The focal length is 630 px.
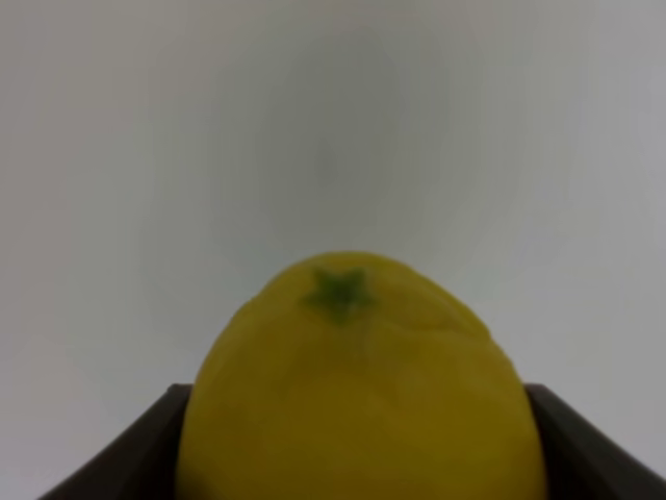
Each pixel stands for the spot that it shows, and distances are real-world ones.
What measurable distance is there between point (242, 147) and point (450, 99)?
2.53 inches

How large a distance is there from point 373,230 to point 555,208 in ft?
0.182

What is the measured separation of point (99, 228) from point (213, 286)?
42 mm

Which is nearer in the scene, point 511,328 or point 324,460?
point 324,460

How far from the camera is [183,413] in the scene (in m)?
0.106

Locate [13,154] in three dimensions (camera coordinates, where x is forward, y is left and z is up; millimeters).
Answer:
(205, 105, 32)

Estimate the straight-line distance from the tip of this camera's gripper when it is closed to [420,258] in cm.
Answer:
8.7

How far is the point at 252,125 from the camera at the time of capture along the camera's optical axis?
193 millimetres

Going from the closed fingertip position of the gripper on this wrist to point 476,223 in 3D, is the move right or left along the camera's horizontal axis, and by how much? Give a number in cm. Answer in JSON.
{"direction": "right", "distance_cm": 3.9}

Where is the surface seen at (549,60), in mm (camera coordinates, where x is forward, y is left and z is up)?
(177, -59, 54)

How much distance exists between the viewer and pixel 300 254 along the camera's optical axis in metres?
0.206

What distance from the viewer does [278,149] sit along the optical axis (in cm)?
19.5

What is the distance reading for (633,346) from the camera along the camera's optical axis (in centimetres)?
20.5

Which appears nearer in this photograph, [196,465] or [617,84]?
[196,465]

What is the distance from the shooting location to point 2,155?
0.205 meters

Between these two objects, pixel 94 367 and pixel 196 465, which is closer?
pixel 196 465

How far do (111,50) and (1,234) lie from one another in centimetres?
7.6

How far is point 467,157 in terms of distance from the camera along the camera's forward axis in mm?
190

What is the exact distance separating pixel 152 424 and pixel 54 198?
13.2cm

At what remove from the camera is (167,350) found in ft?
0.736

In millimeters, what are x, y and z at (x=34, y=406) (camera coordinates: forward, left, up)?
(239, 114, -57)

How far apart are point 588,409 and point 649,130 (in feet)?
0.308

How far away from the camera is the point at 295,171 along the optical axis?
197 mm

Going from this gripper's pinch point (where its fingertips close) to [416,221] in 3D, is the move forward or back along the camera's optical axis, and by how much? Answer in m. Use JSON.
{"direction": "forward", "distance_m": 0.074}

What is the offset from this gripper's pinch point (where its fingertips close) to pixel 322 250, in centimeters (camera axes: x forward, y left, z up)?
(8.1, 0.9, 3.1)
